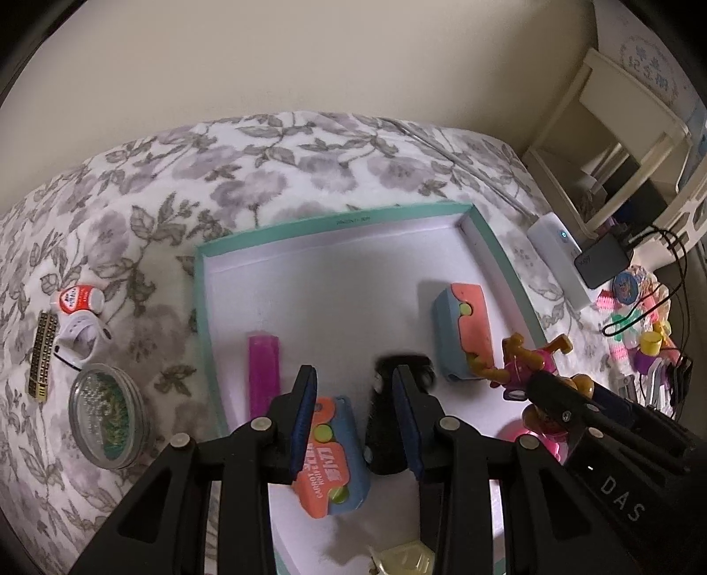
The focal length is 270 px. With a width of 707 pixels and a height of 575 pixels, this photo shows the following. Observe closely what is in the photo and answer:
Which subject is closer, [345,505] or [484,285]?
[345,505]

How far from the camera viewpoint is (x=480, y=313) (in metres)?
0.179

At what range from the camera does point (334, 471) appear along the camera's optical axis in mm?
124

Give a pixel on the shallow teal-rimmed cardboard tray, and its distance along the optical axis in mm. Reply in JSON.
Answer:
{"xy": [336, 224], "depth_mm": 189}

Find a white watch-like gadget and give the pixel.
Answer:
(82,332)

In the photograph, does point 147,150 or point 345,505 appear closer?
point 345,505

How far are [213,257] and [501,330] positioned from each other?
22.9 centimetres

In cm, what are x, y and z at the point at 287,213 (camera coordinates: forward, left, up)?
(21.3, 5.4, 7.5)

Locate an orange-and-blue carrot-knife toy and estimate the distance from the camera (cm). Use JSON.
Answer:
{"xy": [332, 469], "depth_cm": 12.5}

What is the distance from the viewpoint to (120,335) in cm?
14.9

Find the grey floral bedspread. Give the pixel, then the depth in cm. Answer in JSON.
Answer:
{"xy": [265, 177], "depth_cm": 22.6}

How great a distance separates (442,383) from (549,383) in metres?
0.078

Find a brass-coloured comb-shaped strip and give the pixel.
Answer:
(43, 356)

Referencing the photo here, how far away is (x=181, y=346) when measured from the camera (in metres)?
0.157

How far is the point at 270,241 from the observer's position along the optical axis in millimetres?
180

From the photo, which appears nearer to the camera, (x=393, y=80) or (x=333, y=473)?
(x=333, y=473)

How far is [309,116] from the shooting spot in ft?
0.918

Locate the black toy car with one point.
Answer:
[390,417]

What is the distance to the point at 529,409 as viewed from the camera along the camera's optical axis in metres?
0.128

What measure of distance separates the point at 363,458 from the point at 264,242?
152 millimetres

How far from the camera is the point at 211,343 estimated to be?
0.144 meters

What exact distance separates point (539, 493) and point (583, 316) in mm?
295

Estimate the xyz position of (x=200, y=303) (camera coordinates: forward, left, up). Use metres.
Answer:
(0.146, 0.092, 0.000)
